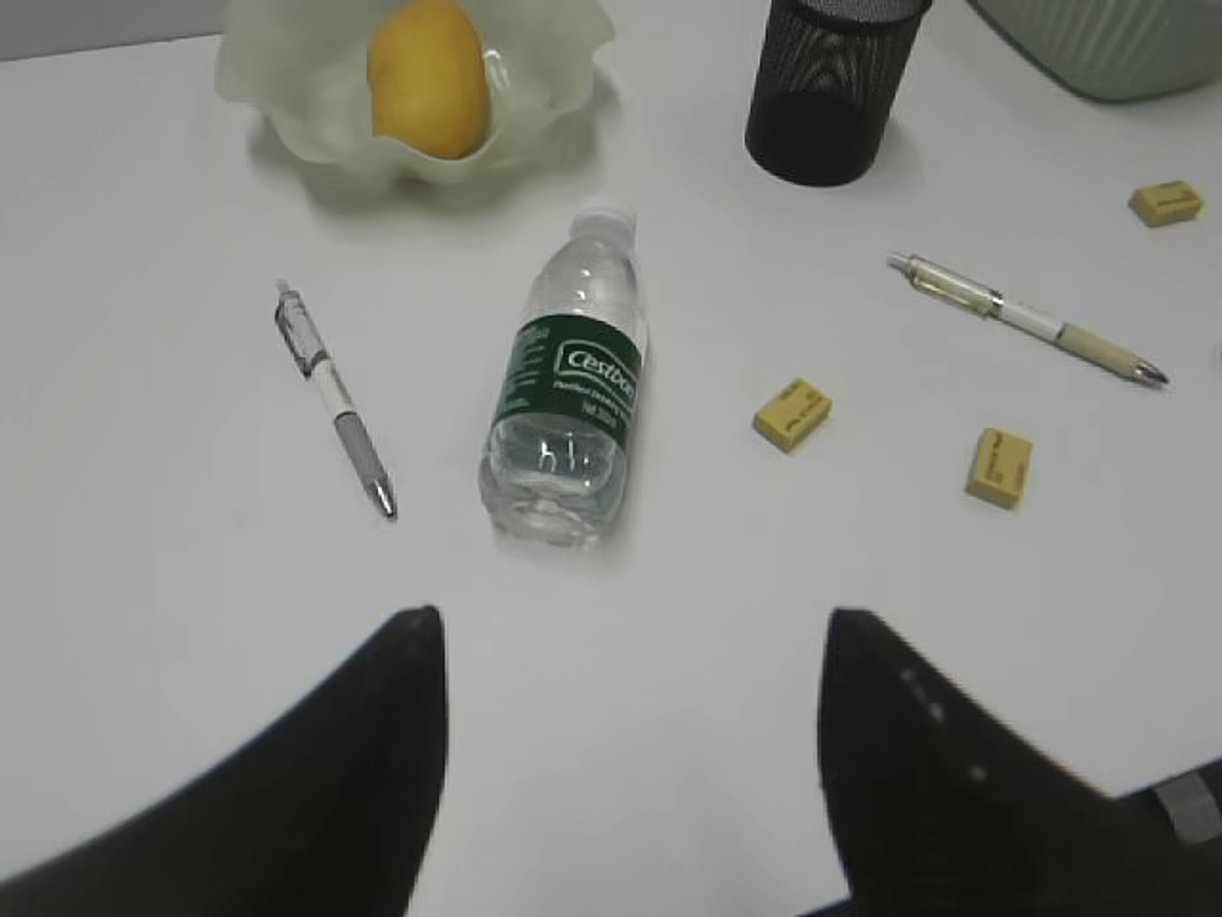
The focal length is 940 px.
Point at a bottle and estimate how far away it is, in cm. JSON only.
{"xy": [554, 469], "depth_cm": 36.1}
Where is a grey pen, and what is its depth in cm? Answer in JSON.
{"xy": [294, 323], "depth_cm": 45.3}
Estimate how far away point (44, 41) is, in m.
0.569
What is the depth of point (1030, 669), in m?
0.369
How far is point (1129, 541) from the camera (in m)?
0.406
